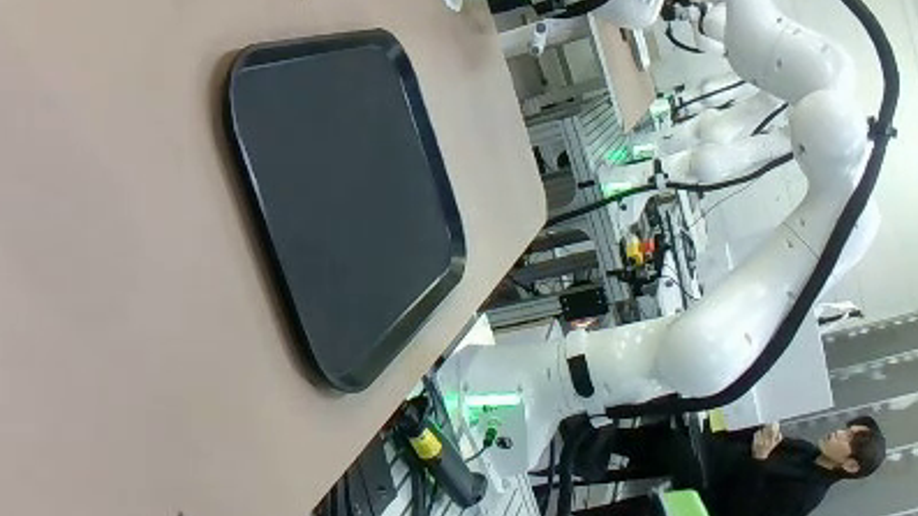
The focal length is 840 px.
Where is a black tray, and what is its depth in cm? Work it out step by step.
Pixel: (327, 114)
Edge pixels: (302, 41), (400, 347)
Span in the image = √((400 − 302)² + (347 − 41)²) = 321 px
Real span ≈ 26.2 cm
Distance = focal length × real span / span in the image = 840 × 26.2 / 321 = 68.6 cm
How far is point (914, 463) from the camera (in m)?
3.965
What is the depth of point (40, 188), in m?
0.388
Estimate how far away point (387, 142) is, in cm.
76.7
